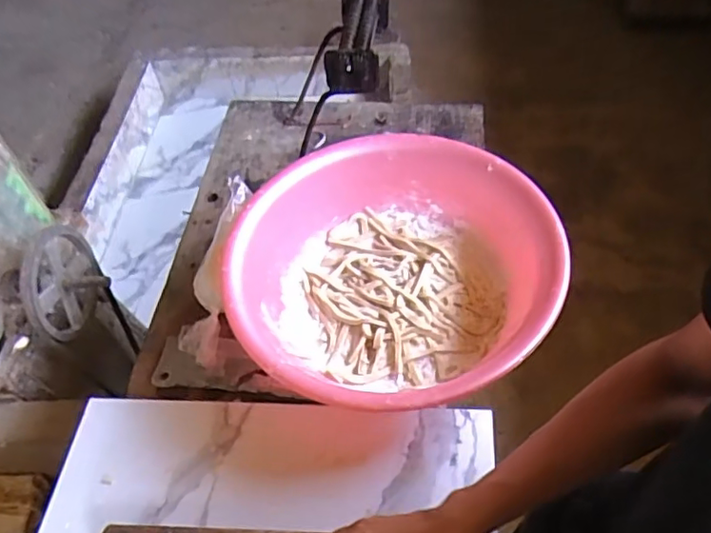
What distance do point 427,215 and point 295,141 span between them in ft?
1.026

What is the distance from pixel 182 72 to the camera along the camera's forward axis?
2455mm

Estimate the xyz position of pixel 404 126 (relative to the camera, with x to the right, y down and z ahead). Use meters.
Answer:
(0.093, -0.260, 1.061)

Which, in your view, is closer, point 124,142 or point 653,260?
point 653,260

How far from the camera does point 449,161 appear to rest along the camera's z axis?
84.4 centimetres

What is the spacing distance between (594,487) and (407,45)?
2.305 m

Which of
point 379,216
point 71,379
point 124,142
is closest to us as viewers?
point 379,216

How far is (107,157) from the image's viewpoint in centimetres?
210.7

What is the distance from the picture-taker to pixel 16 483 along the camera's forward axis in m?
1.059

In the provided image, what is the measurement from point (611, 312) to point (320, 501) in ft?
4.714

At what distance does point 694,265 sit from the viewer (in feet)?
6.046

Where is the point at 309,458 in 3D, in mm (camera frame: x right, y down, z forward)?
(-52, 223, 674)

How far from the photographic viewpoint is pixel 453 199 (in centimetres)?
85.8

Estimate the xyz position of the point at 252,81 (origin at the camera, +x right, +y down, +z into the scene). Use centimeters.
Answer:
(-42.8, -77.8, 245.3)

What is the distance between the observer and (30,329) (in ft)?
3.349

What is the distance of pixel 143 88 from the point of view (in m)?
2.429

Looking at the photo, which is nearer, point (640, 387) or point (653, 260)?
point (640, 387)

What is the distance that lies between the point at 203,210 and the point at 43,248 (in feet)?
0.944

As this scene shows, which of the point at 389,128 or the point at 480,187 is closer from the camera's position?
the point at 480,187

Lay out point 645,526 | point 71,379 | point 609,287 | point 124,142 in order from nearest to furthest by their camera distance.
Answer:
point 645,526 < point 71,379 < point 609,287 < point 124,142

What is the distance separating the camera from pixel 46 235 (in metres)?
1.026

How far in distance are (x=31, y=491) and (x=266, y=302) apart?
0.643 m

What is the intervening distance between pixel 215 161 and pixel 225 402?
1.537 ft
